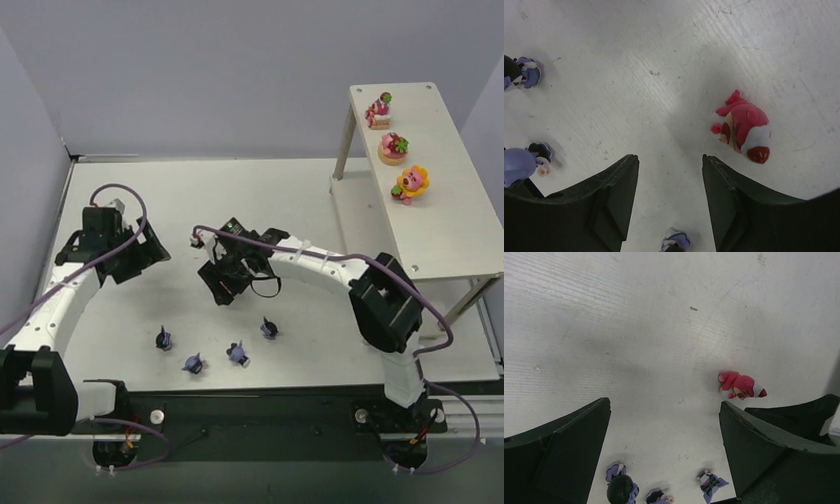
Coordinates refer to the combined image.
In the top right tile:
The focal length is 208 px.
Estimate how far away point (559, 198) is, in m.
0.07
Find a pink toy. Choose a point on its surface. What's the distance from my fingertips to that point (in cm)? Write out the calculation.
Where the fingertips would meet: at (666, 151), depth ≈ 14.9 cm
Pink toy: at (742, 128), depth ≈ 13.5 cm
Forward = object depth − fingertip depth = 13.5 − 14.9 = -1.4 cm
Right of the fingertips ≈ 5.0 cm
Down from the fingertips ≈ -1.6 cm
Total distance = √(forward² + right² + down²) = √((-1.4)² + 5.0² + (-1.6)²) = 5.4 cm
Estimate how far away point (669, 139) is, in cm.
20.6
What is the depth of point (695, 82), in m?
0.19
